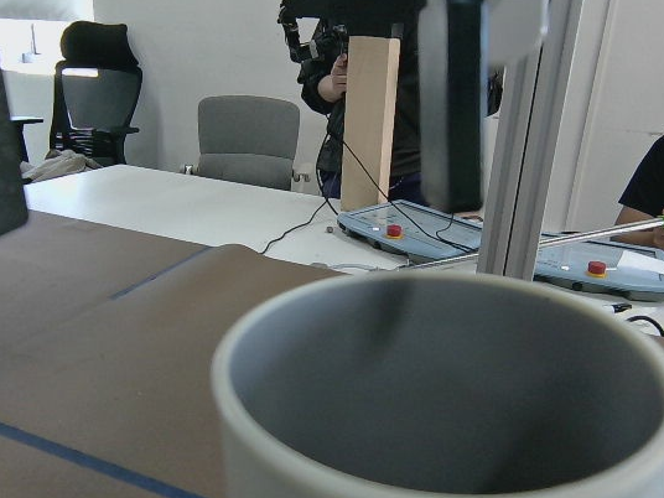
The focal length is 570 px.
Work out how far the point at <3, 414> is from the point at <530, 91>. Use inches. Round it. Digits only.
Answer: 21
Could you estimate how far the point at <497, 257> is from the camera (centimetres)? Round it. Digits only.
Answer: 62
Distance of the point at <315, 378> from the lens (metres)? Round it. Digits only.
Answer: 0.14
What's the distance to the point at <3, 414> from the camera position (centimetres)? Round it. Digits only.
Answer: 45
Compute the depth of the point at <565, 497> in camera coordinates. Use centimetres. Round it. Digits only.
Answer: 8
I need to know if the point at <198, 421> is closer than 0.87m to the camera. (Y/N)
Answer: Y
